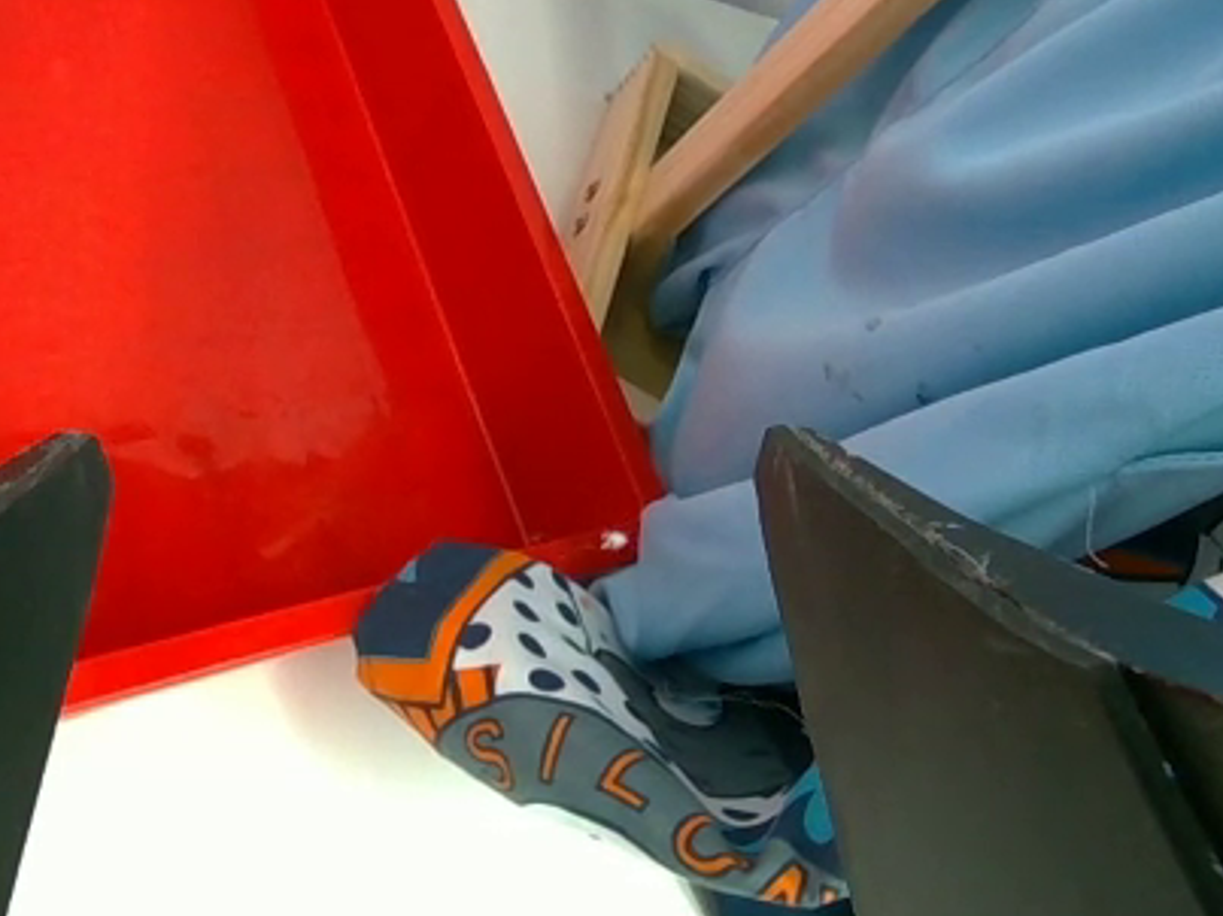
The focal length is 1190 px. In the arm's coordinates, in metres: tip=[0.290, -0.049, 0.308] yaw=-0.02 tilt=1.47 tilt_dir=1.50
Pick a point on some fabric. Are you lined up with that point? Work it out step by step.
Fabric: at (1075, 268)
Where the gripper would land if it went straight down: (66, 834)
Error right in the picture ~ 0.177 m
Error up in the picture ~ 0.094 m
Picture right, in the arm's axes = (cos(yaw), sin(yaw)) = (cos(-0.02), sin(-0.02)) = (1.000, -0.020)
Picture up, in the arm's axes = (-sin(yaw), cos(yaw)) = (0.020, 1.000)
Move = error right * picture right + error up * picture up = 0.177 * (1.000, -0.020) + 0.094 * (0.020, 1.000) = (0.179, 0.090) m
New position = tip + move = (0.290, -0.049) + (0.179, 0.090) = (0.469, 0.041) m
Length of the move = sqrt(0.179**2 + 0.090**2) = 0.200 m
Lined up (within 0.02 m)? 0.200 >= 0.02, so no
